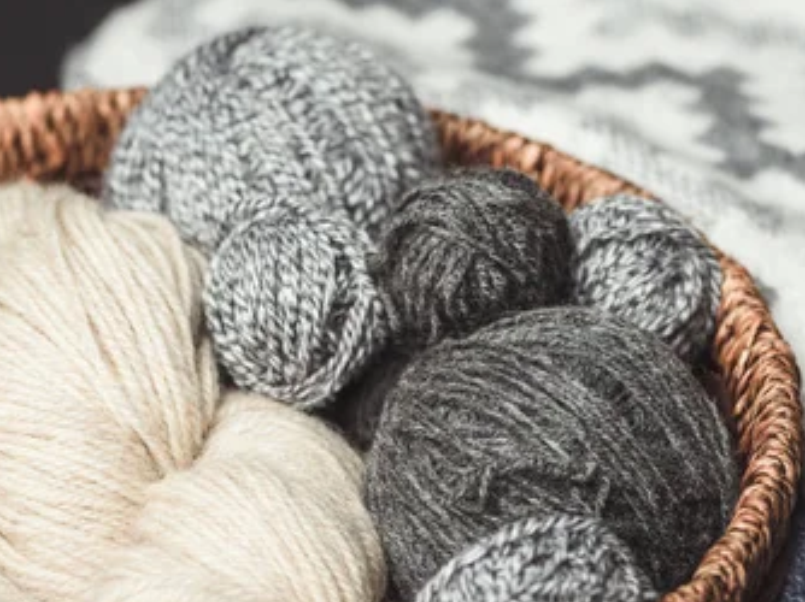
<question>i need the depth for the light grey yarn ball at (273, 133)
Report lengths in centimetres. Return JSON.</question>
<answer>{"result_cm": 86.3}</answer>
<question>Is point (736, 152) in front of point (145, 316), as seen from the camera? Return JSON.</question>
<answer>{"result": false}</answer>
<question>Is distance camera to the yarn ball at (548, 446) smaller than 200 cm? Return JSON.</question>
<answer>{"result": true}</answer>
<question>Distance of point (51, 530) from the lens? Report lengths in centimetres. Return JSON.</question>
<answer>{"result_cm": 78.2}</answer>
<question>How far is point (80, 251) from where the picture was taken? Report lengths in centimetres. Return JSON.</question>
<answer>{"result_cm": 82.9}</answer>
